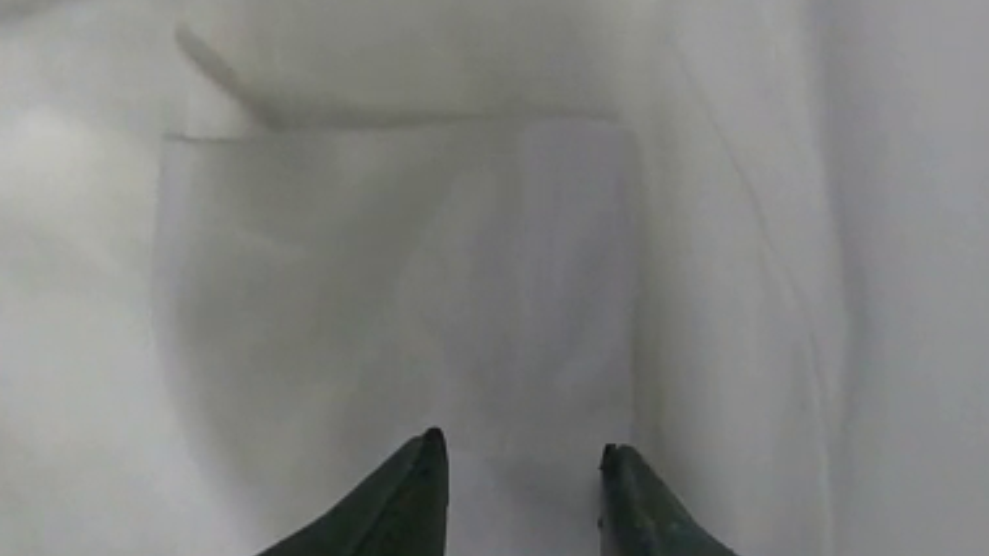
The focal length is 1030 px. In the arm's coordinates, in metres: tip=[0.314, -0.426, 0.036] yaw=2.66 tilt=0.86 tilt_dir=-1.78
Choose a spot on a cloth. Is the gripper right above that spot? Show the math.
Cloth: pixel (546, 84)
Spot straight below the gripper: (564, 446)
Offset right in the image ≈ -0.003 m
Offset up in the image ≈ 0.058 m
Image right, in the arm's axes = (cos(yaw), sin(yaw)) = (cos(2.66), sin(2.66)) = (-0.886, 0.463)
Image up, in the arm's axes = (-sin(yaw), cos(yaw)) = (-0.463, -0.886)
Move = offset right · image right + offset up · image up = -0.003 · (-0.886, 0.463) + 0.058 · (-0.463, -0.886) = (-0.024, -0.053) m
New position = tip + move = (0.314, -0.426) + (-0.024, -0.053) = (0.290, -0.479) m
Distance to move = √((-0.024)² + (-0.053)²) = 0.058 m
Lined up (within 0.02 m)? 0.058 ≥ 0.02, so no
